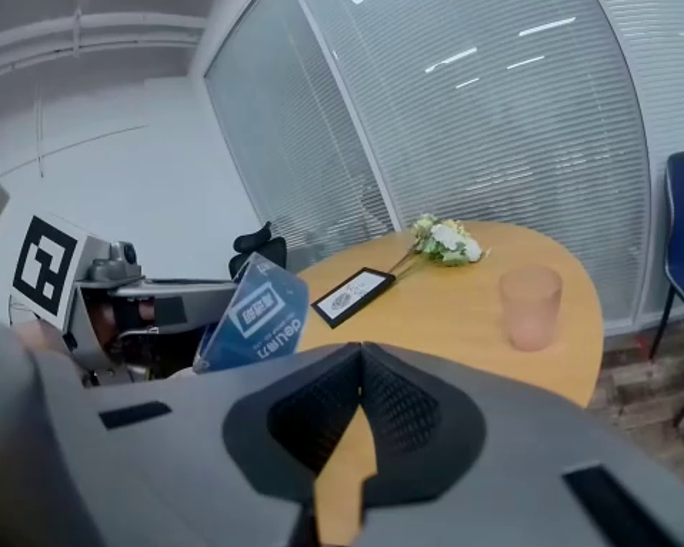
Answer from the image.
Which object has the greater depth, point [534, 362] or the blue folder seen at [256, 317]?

point [534, 362]

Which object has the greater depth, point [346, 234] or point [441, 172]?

point [346, 234]

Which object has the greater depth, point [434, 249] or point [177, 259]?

point [177, 259]

